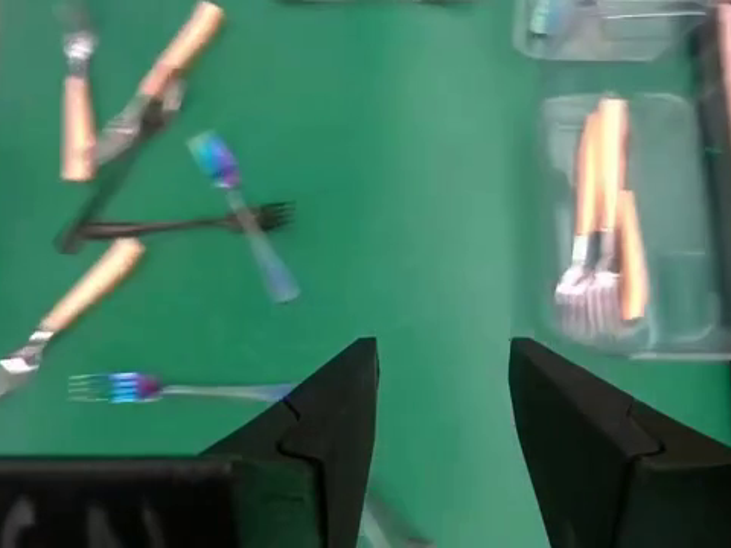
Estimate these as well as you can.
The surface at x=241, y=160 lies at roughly 49 cm from the camera.
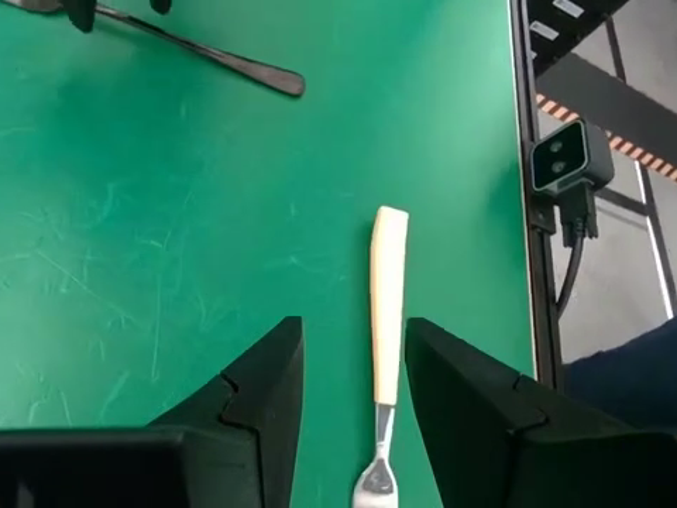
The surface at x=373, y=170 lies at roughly 29 cm from the camera.
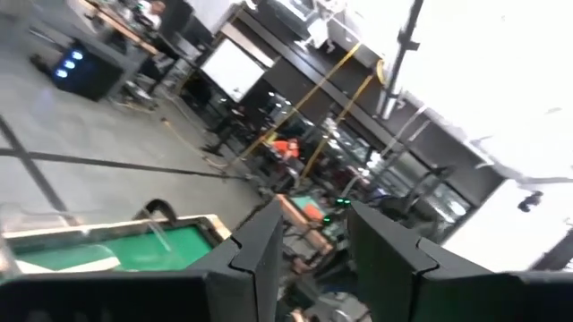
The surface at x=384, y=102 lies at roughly 362 cm from the camera.
